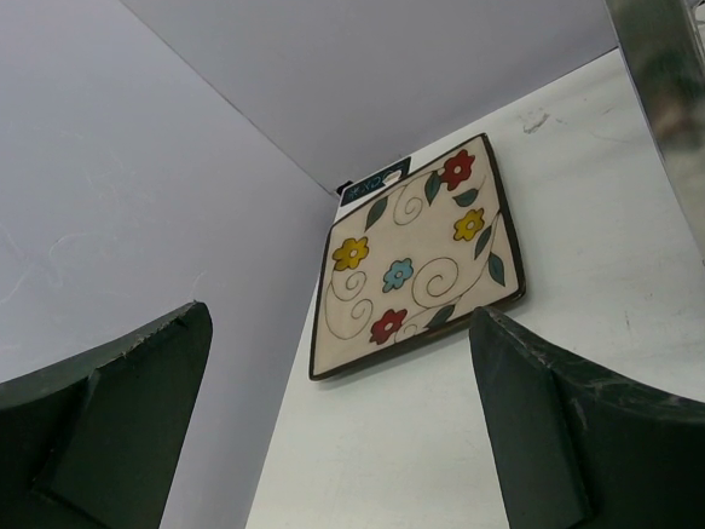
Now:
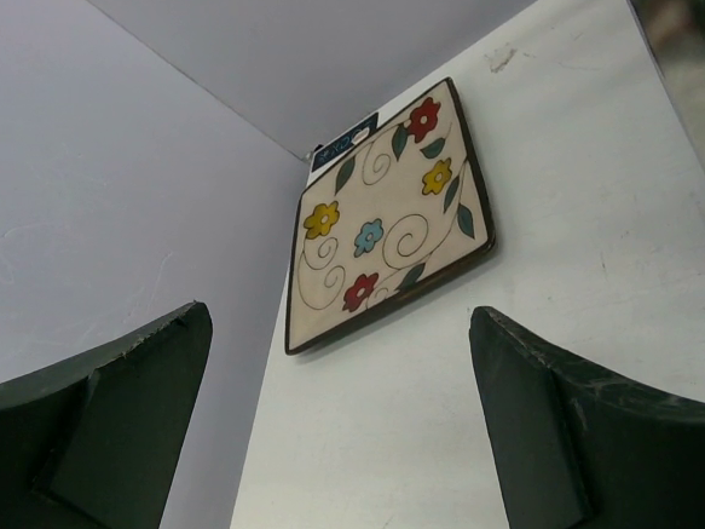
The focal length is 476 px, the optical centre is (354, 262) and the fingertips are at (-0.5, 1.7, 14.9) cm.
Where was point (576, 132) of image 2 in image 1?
[604, 197]
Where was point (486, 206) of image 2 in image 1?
[518, 257]
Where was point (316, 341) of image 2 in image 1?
[340, 370]
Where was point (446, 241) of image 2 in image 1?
[476, 286]
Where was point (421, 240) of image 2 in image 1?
[451, 282]
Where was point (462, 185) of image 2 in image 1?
[494, 235]
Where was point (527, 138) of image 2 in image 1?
[558, 198]
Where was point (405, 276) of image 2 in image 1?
[434, 315]
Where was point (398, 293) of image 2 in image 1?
[427, 331]
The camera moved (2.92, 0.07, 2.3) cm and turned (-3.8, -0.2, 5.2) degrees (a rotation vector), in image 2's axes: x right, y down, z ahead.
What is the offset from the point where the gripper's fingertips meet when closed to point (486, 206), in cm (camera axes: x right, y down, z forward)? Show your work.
In image 1: (518, 257)
Lens distortion: small
Without the rotation = (518, 257) rotated by (3.8, 0.2, -5.2) degrees = (518, 210)
Disparity in x = 518 - 486 = 32 px
Pixels from centre = 518 - 354 = 164 px
Depth = (focal length × move right - pixels from centre × move ahead) / disparity = (476 × 2.92 - 164 × 2.3) / 32 = (1389.92 - 377.2) / 32 = 1012.72 / 32 = 31.6 cm
Right of the camera = (x - centre x) × depth / focal length = (486 - 354) × 31.6 / 476 = 8.8 cm
Down from the camera = (y - centre y) × depth / focal length = (206 - 262) × 31.6 / 476 = -3.7 cm
From the fingertips = (right, down, depth) - fingertips = (8.8, -3.7, 31.6) - (-0.5, 1.7, 14.9) = (9.3, -5.4, 16.7) cm
Between the fingers? no
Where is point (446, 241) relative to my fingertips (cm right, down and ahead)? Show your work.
In image 1: (476, 286)
Lens distortion: small
Without the rotation = (476, 286) rotated by (3.8, 0.2, -5.2) degrees = (478, 243)
Disparity in x = 478 - 446 = 32 px
Pixels from centre = 478 - 354 = 124 px
Depth = (focal length × move right - pixels from centre × move ahead) / disparity = (476 × 2.92 - 124 × 2.3) / 32 = (1389.92 - 285.2) / 32 = 1104.72 / 32 = 34.5 cm
Right of the camera = (x - centre x) × depth / focal length = (446 - 354) × 34.5 / 476 = 6.7 cm
Down from the camera = (y - centre y) × depth / focal length = (241 - 262) × 34.5 / 476 = -1.5 cm
From the fingertips = (right, down, depth) - fingertips = (6.7, -1.5, 34.5) - (-0.5, 1.7, 14.9) = (7.2, -3.2, 19.6) cm
Between the fingers? no
